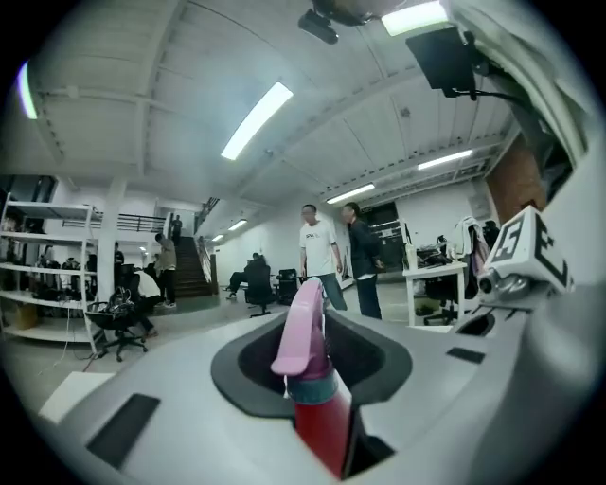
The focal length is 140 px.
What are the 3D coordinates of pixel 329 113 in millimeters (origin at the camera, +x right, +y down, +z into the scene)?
(329, -1734, 1562)

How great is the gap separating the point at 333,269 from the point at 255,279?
158.5 centimetres

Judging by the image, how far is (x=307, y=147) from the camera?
7.134ft

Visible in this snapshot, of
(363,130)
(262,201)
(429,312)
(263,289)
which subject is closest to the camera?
(429,312)

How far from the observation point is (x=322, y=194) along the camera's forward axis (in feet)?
12.470

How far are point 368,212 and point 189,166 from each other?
16.339 ft

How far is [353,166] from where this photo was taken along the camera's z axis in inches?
109.95

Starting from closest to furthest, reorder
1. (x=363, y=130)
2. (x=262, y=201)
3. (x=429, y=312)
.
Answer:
1. (x=429, y=312)
2. (x=363, y=130)
3. (x=262, y=201)

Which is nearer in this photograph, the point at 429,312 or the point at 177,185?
the point at 429,312

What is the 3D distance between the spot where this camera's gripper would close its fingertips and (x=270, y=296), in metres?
2.749

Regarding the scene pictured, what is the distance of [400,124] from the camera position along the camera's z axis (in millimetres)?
1687

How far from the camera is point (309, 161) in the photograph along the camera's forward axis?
253.7cm

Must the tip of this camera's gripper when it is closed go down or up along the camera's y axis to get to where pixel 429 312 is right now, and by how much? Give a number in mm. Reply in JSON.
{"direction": "down", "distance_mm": 840}

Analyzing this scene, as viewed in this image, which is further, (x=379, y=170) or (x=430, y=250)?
(x=379, y=170)

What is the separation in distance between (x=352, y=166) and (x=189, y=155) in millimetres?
3094

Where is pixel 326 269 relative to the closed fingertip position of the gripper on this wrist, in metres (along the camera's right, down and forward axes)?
(0.268, 0.333, 1.712)

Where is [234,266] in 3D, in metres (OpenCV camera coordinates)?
(-2.179, 0.829, 4.115)

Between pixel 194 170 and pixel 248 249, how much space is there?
2.624 m

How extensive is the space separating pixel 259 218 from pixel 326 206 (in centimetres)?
196.7

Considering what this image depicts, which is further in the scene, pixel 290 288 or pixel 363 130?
pixel 290 288

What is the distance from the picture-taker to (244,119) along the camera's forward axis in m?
1.207

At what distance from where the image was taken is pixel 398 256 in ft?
12.954

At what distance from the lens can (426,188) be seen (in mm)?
3293

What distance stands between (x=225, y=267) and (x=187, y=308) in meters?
1.866

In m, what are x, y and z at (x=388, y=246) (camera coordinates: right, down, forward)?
(2.642, 0.218, 4.137)

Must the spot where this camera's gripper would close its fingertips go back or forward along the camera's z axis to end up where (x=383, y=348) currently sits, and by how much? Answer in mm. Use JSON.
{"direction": "back", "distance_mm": 58}

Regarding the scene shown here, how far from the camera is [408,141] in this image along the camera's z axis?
80.03 inches
